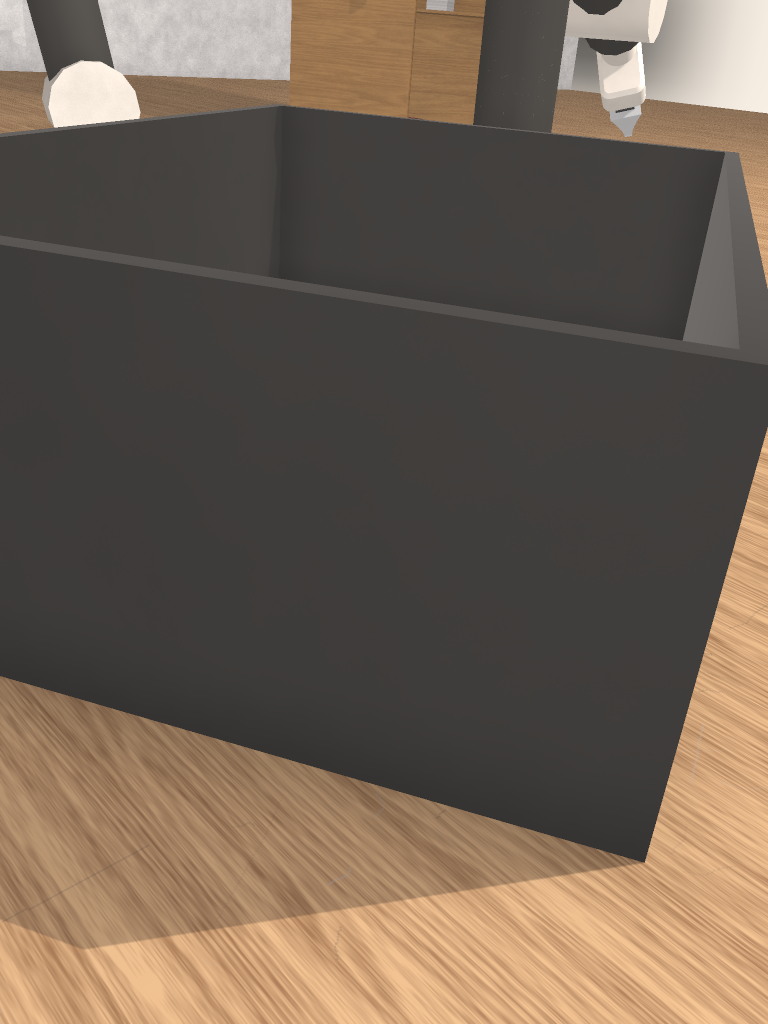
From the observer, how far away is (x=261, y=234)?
0.838m

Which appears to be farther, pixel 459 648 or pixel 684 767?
pixel 684 767

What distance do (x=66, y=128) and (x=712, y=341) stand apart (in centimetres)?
40.8

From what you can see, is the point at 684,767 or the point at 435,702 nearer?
the point at 435,702

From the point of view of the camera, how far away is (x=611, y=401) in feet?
0.799

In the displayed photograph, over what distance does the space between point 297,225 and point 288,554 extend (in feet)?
2.093

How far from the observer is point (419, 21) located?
2.121 meters

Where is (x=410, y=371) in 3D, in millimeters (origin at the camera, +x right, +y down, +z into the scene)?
(7, -39, 258)

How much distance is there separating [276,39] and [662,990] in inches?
178.70

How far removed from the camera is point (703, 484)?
0.245 m

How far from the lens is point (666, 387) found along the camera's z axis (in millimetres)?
238

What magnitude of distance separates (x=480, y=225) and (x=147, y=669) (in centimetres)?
59.4

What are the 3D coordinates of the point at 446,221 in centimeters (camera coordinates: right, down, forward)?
(5.5, -25.8, 82.3)

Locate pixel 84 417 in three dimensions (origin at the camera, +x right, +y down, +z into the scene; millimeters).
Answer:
(-97, -30, 299)

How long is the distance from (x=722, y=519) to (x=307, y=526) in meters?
0.122

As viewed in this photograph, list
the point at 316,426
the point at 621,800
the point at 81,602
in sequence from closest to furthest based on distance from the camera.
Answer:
1. the point at 316,426
2. the point at 621,800
3. the point at 81,602

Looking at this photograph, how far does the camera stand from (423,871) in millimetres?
295

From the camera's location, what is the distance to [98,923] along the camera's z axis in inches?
10.63

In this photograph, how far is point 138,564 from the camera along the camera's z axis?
12.54 inches

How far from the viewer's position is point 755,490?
57.5 centimetres

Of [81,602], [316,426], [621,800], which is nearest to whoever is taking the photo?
[316,426]

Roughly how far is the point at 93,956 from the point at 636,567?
7.38 inches
